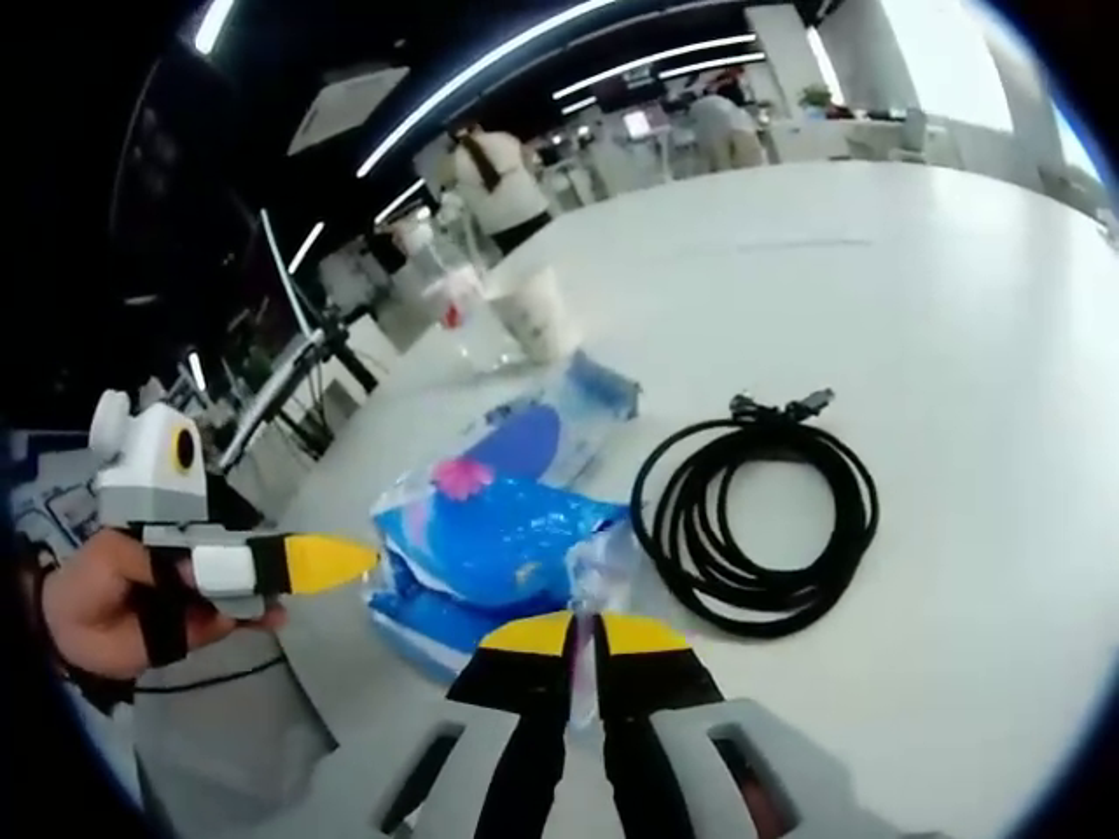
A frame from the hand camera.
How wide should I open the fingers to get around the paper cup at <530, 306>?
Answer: Roughly 5.5 centimeters.
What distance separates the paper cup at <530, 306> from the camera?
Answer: Its depth is about 30.0 centimeters.
